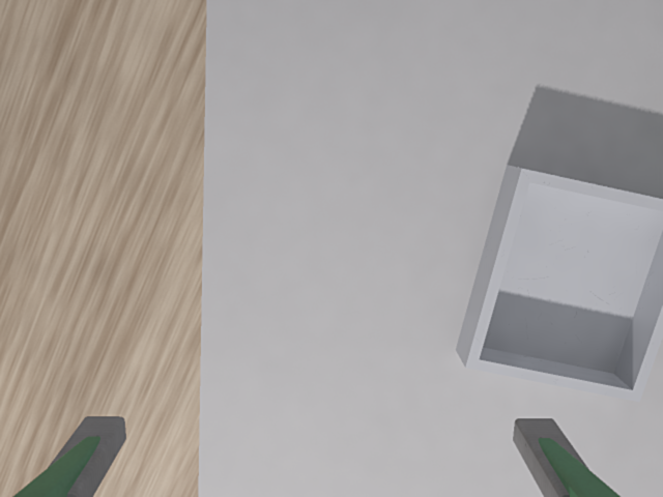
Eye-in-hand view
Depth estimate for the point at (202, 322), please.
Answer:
0.311 m
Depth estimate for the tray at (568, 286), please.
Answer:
0.306 m
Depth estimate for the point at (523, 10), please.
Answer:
0.279 m
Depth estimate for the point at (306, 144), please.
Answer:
0.292 m
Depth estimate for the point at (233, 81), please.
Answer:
0.285 m
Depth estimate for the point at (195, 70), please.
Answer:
0.285 m
